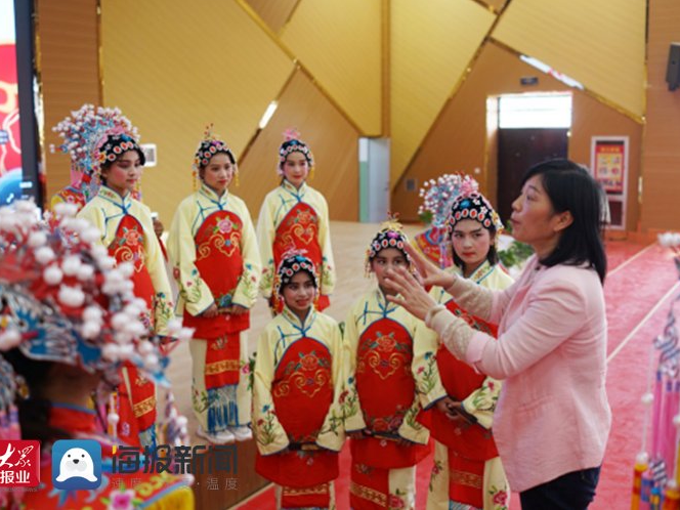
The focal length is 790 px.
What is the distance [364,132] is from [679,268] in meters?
10.8

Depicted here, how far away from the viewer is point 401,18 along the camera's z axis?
12454 millimetres

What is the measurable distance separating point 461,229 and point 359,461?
0.94 m

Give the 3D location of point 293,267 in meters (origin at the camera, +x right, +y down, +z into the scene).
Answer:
(-0.17, 0.05, 2.87)

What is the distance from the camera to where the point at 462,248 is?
2895 millimetres

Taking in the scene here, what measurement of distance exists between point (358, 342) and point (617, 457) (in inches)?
67.7

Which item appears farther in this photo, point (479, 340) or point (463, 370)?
point (463, 370)

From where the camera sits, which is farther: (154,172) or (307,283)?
(154,172)

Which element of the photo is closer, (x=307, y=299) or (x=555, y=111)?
(x=307, y=299)

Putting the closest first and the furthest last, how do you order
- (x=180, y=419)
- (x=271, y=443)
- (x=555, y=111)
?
(x=180, y=419)
(x=271, y=443)
(x=555, y=111)

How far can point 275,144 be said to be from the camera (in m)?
10.2

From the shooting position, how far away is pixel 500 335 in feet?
6.63

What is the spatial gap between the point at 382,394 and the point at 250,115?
7.37 metres

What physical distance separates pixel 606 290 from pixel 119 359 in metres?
7.05

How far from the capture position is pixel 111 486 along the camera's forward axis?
156 centimetres

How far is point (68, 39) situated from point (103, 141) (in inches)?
150

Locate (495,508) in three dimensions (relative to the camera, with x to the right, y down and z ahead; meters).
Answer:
(0.56, 0.92, 2.85)

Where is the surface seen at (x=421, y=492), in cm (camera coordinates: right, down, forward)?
(37, 107, 354)

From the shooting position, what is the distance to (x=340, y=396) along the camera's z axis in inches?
113

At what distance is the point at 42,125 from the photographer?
6629mm

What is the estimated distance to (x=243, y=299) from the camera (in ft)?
13.4

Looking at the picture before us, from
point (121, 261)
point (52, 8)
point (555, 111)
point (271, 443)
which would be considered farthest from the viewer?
point (555, 111)

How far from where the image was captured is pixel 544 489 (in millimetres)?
1989
